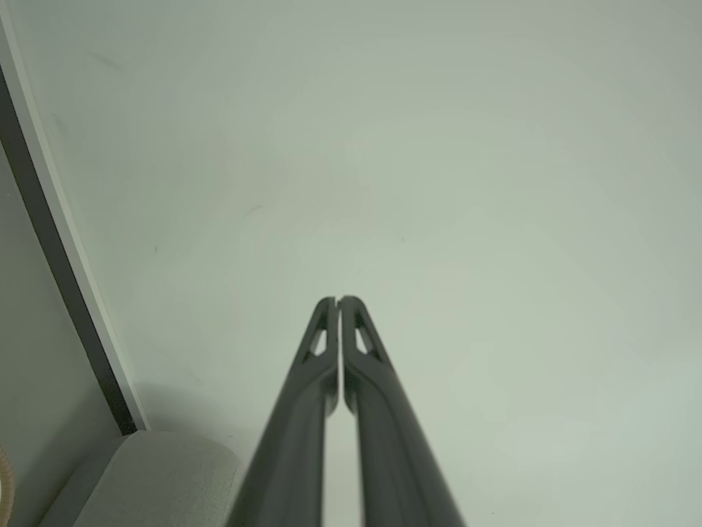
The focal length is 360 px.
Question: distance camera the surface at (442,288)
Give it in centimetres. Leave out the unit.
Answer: 65.2

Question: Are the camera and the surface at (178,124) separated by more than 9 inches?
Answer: yes

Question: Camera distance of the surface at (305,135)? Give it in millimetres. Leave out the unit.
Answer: 526

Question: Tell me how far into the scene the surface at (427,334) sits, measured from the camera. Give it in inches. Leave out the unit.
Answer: 27.5

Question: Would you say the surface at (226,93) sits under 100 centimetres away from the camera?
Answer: yes

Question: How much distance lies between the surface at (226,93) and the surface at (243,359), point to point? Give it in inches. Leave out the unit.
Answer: 19.2

